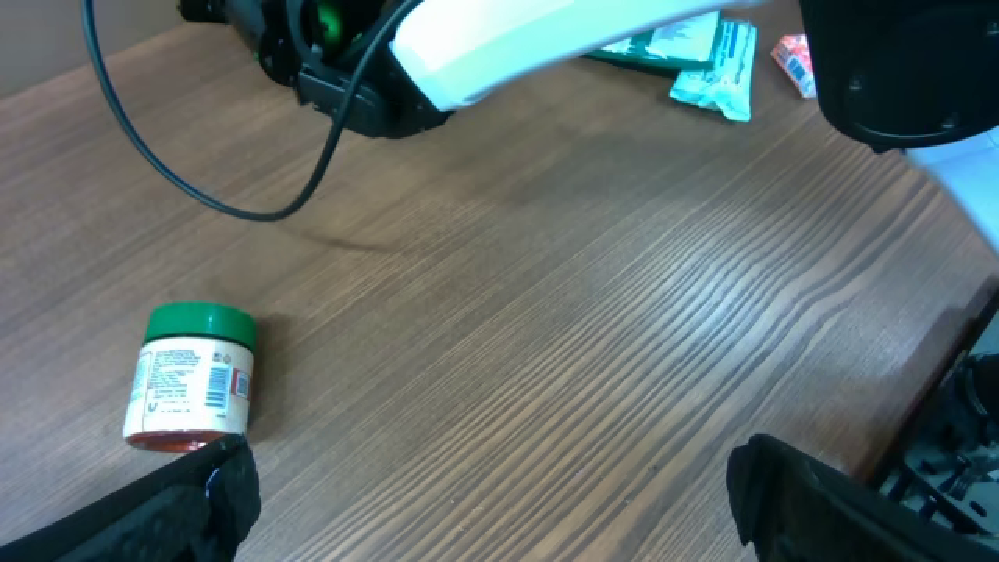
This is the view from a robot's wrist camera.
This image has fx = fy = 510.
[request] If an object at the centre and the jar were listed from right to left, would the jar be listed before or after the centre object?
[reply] After.
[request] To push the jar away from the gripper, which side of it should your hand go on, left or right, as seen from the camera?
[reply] Right.
